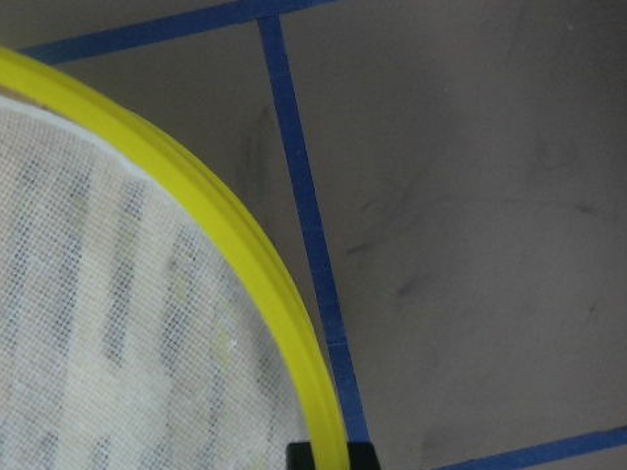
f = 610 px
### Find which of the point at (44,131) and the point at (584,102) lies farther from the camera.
Probably the point at (584,102).

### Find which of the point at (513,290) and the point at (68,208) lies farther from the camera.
Probably the point at (513,290).

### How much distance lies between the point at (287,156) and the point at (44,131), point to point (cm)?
Around 14.5 centimetres.

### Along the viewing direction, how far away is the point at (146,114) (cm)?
28.1 centimetres, roughly.

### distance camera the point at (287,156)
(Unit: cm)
Looks like 28.7 centimetres.

